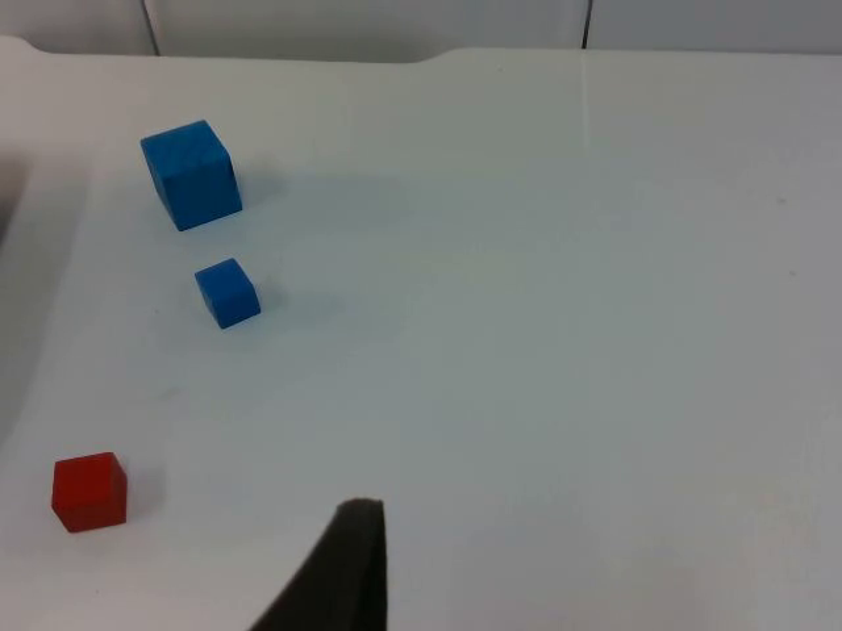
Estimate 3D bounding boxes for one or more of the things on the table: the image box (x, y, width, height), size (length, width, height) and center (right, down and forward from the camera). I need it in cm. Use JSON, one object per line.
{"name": "red cube", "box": [51, 452, 77, 80], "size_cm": [3.3, 3.0, 2.9], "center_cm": [-17.2, 9.6, 42.4]}
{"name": "blue cube", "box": [195, 259, 65, 70], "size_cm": [3.1, 3.0, 2.8], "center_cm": [-12.6, -1.3, 52.3]}

